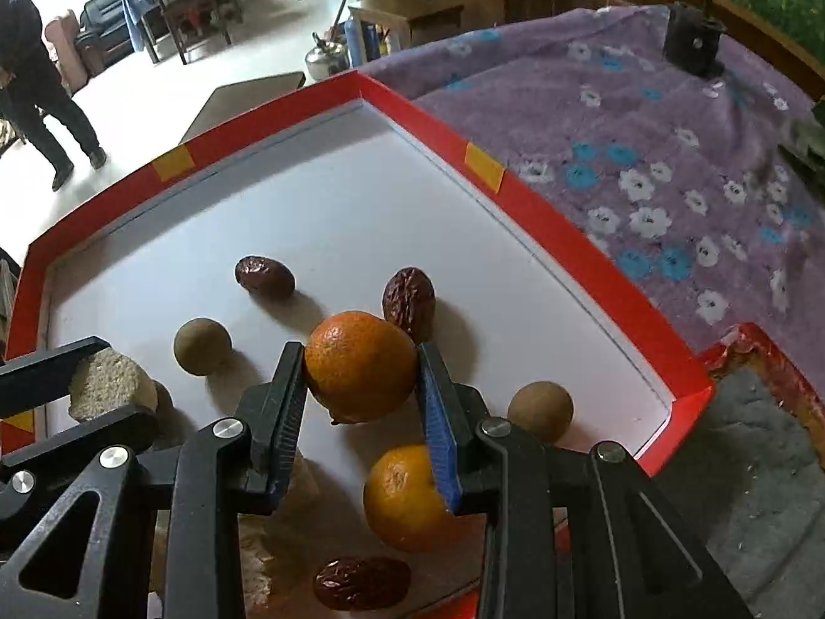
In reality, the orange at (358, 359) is 0.03 m wide.
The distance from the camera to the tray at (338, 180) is 0.21 m.
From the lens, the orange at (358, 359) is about 0.10 m away.
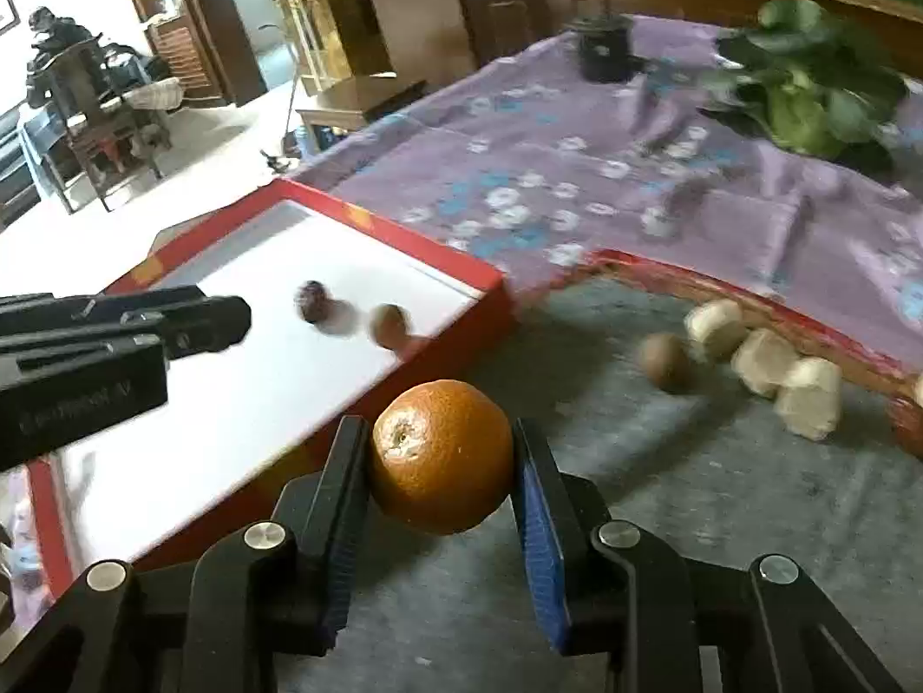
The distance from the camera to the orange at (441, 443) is 0.11 m.
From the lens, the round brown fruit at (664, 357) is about 0.21 m away.
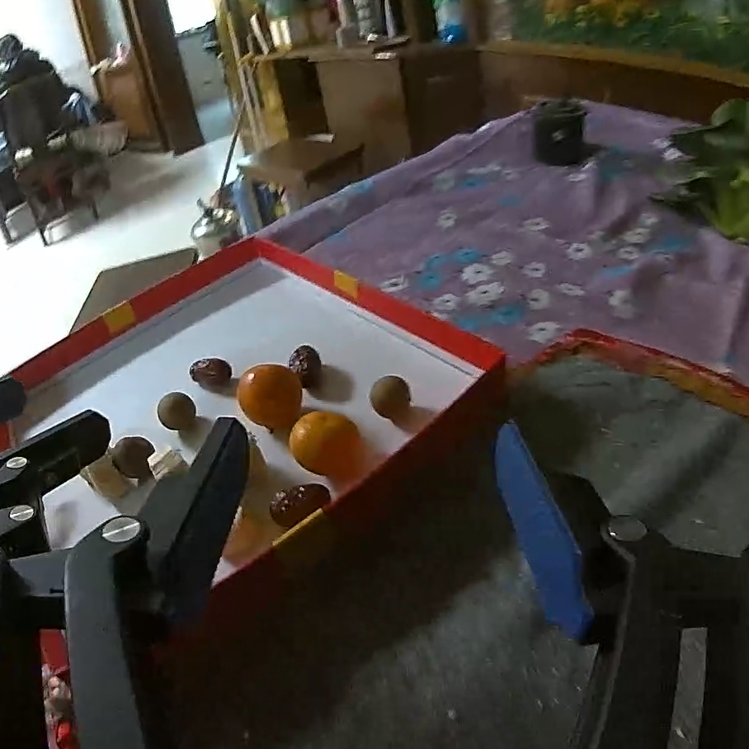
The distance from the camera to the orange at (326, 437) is 0.23 m.
